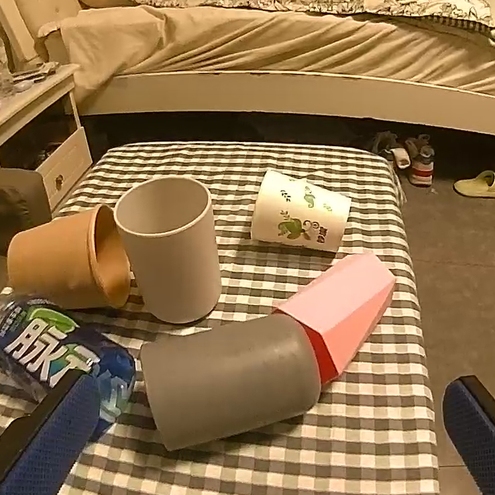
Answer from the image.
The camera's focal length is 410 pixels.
Operator: To switch this shot from landscape to portrait, suppose you rotate it a quarter turn to the right, clockwise. Would the brown paper cup at (70, 260) then sit below or above the white cup at (163, 218)?
Robot: above
Operator: To spot the white cup at (163, 218) near the beginning of an edge-to-edge sweep of the photo, should the sweep begin at the right or left edge?
Robot: left
Operator: What sign is the brown paper cup at (70, 260)'s horizontal offset from centre if leftward counts as positive, positive or negative?
Robot: positive
